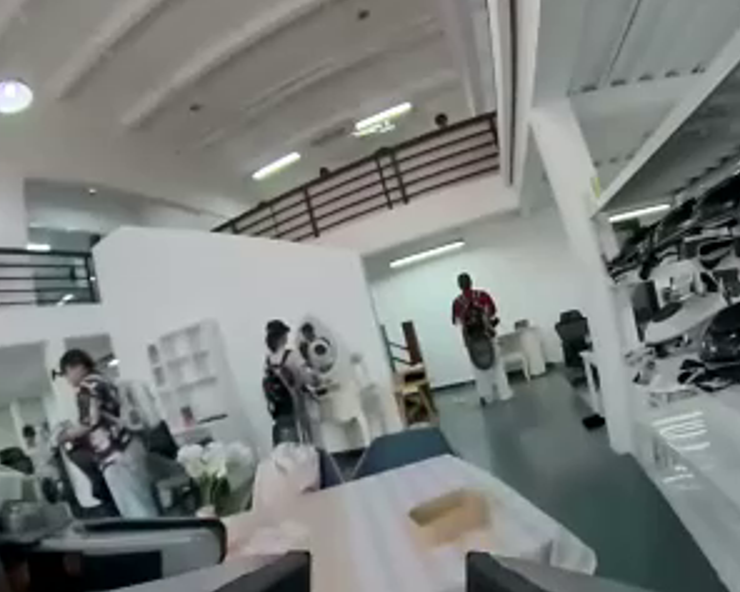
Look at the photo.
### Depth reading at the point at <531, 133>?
275 centimetres.

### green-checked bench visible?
No.

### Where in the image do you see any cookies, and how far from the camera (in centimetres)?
I can't see the cookies here.

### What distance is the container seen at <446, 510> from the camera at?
About 72 centimetres.

